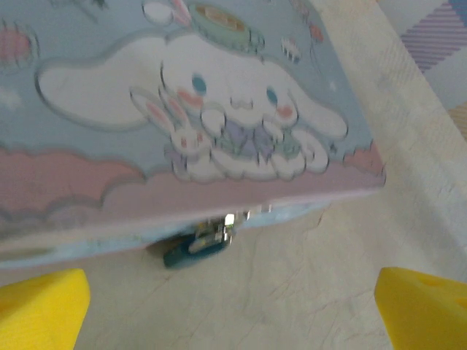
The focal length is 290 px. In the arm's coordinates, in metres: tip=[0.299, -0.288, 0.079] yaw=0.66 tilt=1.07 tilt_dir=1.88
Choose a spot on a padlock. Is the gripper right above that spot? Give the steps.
Padlock: pixel (195, 246)
Where the gripper would land: (164, 301)
Error right in the picture ≈ 0.000 m
Error up in the picture ≈ 0.019 m
Picture right, in the arm's axes = (cos(yaw), sin(yaw)) = (cos(0.66), sin(0.66)) = (0.790, 0.613)
Picture up, in the arm's axes = (-sin(yaw), cos(yaw)) = (-0.613, 0.790)
Move = error right * picture right + error up * picture up = 0.000 * (0.790, 0.613) + 0.019 * (-0.613, 0.790) = (-0.012, 0.015) m
Target = tip + move = (0.299, -0.288) + (-0.012, 0.015) = (0.287, -0.273) m
Distance to move = sqrt((-0.012)^2 + 0.015^2) = 0.019 m
Lined up (within 0.02 m)? 0.019 < 0.02, so yes
